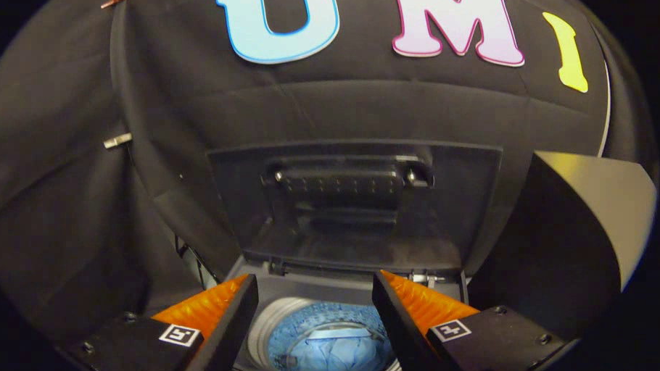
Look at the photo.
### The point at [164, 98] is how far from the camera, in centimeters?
55.3

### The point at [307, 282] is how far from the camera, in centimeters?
30.8

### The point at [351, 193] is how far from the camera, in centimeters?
25.1

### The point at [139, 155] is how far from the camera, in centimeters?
65.1

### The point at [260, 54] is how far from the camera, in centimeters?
45.8

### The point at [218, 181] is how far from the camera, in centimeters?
27.9

